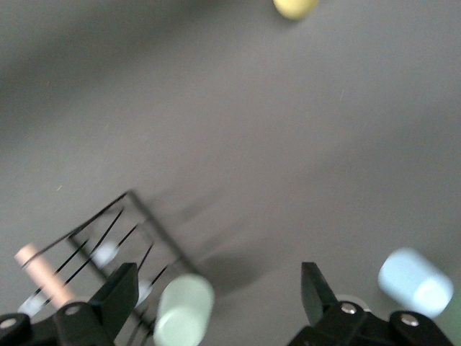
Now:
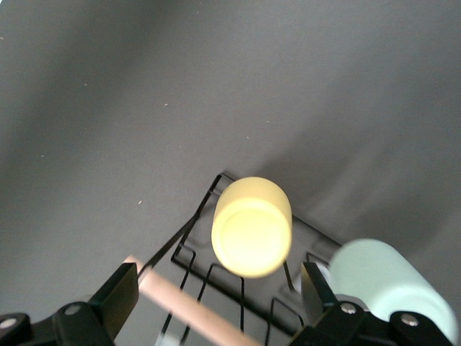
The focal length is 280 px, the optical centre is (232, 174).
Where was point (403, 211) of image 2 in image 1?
[241, 261]
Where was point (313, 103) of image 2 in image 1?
[211, 169]
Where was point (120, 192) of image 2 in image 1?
[46, 173]
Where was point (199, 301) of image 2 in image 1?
[78, 273]
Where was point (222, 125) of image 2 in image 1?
[143, 157]
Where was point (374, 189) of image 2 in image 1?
[228, 241]
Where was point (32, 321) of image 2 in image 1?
on the gripper
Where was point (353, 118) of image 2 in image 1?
[233, 190]
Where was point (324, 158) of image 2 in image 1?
[204, 208]
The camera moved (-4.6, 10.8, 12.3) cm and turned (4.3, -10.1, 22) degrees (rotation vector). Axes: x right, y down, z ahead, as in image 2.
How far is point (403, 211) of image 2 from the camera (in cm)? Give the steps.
In image 1: (241, 261)
Lens distortion: small
Without the rotation = (241, 261) rotated by (-4.3, 10.1, -22) degrees = (329, 267)
Parallax in x = 329 − 403 = -74 px
Pixels from centre = 329 − 232 = 97 px
Depth = (focal length × move right − pixels from centre × move ahead) ÷ parallax = (280 × (-4.6) − 97 × 12.3) ÷ (-74) = (-1288 − 1193.1) ÷ (-74) = -2481.1 ÷ (-74) = 33.5 cm
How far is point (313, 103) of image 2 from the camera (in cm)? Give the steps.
In image 1: (211, 169)
Lens distortion: small
Without the rotation = (211, 169) rotated by (-4.3, 10.1, -22) degrees = (263, 188)
Parallax in y = 188 − 103 = 85 px
Pixels from centre = 188 − 174 = 14 px
Depth = (focal length × move down − pixels from centre × move ahead) ÷ parallax = (280 × 10.8 − 14 × 12.3) ÷ 85 = (3024 − 172.2) ÷ 85 = 2851.8 ÷ 85 = 33.6 cm
